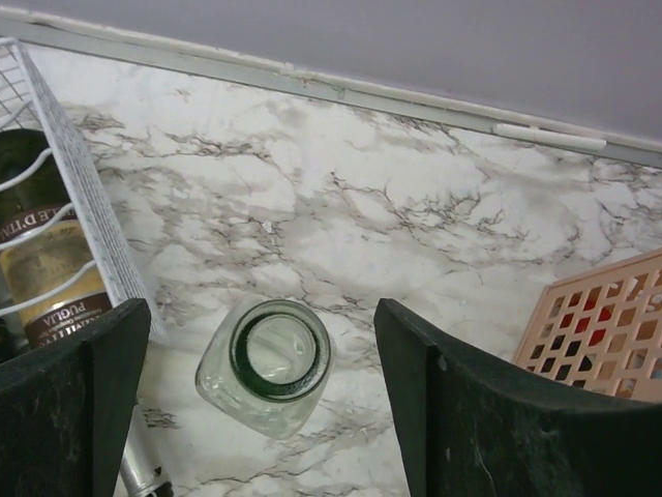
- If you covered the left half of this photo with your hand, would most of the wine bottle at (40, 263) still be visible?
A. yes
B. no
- B
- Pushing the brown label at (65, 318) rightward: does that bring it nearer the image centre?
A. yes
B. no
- A
